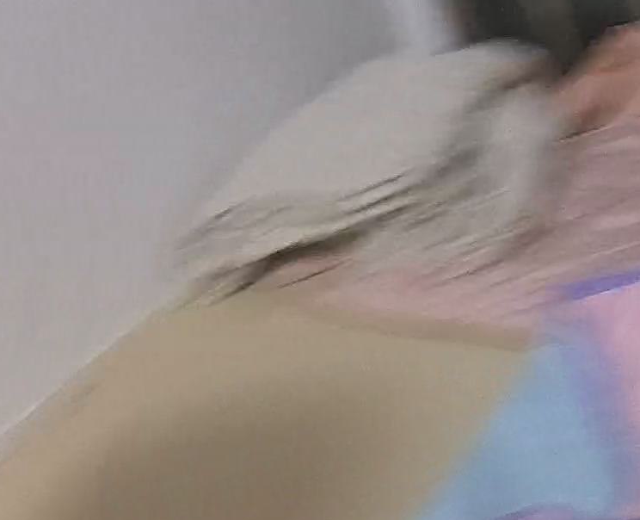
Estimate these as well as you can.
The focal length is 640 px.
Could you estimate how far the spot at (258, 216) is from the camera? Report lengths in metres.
0.556
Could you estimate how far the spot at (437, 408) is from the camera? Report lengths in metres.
0.309
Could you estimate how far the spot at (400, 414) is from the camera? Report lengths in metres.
0.317
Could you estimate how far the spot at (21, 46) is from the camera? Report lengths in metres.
0.544
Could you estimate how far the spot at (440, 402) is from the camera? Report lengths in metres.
0.314
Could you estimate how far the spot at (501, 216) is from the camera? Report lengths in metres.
0.425
